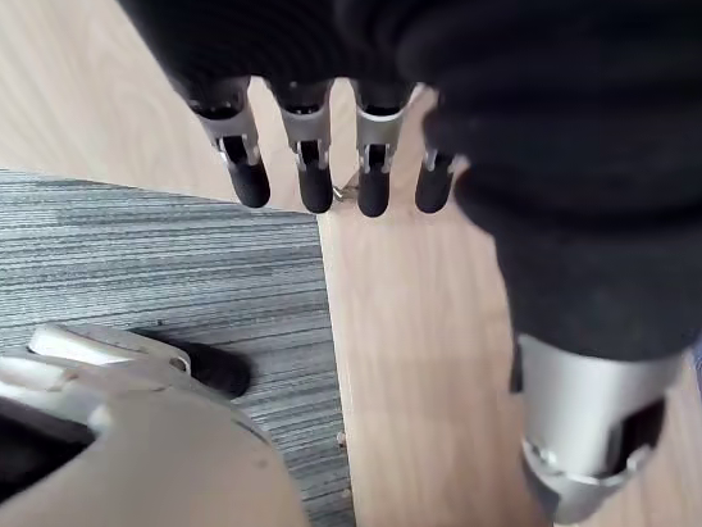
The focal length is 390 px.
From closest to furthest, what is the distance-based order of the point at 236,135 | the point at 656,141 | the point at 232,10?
the point at 656,141 < the point at 232,10 < the point at 236,135

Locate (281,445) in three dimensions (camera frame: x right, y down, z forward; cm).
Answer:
(-10.6, 27.9, 58.8)

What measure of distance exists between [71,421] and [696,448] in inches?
12.15

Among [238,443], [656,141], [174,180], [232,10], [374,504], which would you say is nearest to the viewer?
[656,141]

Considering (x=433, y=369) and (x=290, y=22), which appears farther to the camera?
(x=433, y=369)

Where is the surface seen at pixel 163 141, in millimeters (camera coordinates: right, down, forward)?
(-181, -117, 388)

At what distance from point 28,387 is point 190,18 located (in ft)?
0.523

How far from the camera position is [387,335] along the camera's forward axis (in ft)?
1.899

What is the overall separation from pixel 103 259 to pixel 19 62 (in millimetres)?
334

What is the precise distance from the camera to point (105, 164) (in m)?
0.458

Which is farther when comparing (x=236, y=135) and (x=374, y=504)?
(x=374, y=504)

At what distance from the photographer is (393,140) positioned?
0.158 meters

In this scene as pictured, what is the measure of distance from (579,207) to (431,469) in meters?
0.613

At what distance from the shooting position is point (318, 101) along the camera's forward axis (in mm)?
136

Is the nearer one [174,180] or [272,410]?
[174,180]

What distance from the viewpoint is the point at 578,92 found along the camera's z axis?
0.138ft

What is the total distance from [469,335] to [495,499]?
254 millimetres

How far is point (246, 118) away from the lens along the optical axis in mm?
131

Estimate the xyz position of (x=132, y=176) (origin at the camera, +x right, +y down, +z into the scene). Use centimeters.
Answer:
(-26.8, -10.6, 49.2)

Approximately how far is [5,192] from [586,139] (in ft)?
2.291

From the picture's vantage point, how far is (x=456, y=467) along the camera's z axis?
573 millimetres

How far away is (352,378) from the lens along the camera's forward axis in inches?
22.47

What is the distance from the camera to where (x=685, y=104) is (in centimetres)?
3.7
